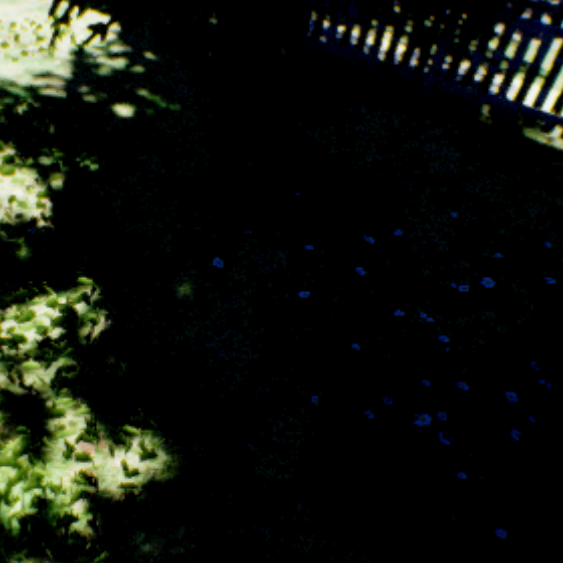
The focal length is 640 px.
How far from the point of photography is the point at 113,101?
6.58 metres

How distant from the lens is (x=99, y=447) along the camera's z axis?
125 inches

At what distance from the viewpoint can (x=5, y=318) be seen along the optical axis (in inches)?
147

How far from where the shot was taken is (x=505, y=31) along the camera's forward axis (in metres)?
7.54
